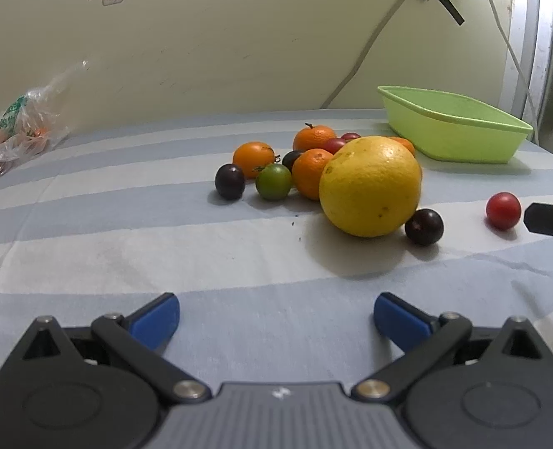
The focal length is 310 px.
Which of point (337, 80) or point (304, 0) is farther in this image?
point (337, 80)

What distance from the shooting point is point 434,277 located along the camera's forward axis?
16.6 centimetres

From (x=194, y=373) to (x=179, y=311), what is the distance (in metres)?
0.034

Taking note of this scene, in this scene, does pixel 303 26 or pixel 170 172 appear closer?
pixel 170 172

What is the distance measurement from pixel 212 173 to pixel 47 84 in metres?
0.375

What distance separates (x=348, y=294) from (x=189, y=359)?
87 mm

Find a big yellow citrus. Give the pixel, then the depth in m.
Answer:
(369,185), 0.166 m

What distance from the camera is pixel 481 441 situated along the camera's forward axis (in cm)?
3.7

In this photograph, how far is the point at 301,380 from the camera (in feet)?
0.395

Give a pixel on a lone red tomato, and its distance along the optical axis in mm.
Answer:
(503, 210), 193 mm

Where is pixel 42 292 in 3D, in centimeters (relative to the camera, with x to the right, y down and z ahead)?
(-15.0, 4.4, 15.5)

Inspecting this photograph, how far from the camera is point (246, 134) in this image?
36.7 centimetres

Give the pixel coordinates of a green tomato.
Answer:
(274, 181)

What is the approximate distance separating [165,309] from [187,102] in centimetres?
41.2

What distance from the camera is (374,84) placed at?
48.9 cm

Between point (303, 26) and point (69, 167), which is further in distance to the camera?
point (303, 26)

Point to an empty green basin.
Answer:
[453, 124]

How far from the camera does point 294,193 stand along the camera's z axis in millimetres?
245

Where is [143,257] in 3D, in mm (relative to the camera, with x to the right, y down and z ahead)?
(-85, 21, 185)

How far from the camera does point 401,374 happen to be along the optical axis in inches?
2.49

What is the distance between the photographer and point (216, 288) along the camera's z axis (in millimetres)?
165
